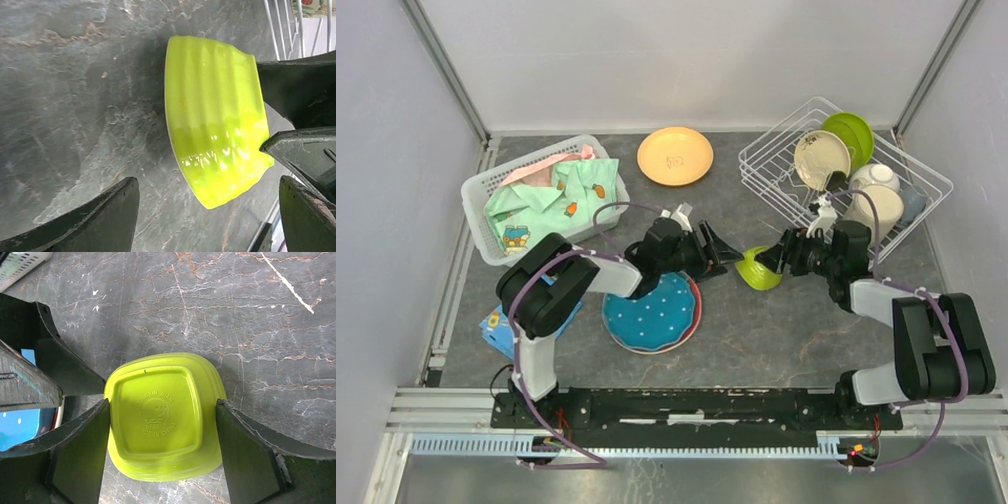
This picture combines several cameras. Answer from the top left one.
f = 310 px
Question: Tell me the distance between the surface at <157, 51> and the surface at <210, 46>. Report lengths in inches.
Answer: 1.5 in

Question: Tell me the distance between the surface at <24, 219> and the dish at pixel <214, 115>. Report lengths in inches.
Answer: 3.9 in

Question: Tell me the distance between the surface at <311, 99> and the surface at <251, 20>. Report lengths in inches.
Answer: 5.0 in

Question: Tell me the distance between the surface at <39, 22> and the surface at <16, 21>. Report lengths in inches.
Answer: 0.4 in

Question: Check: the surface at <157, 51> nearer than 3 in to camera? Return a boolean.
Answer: False

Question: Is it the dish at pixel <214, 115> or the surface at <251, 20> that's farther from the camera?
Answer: The surface at <251, 20>

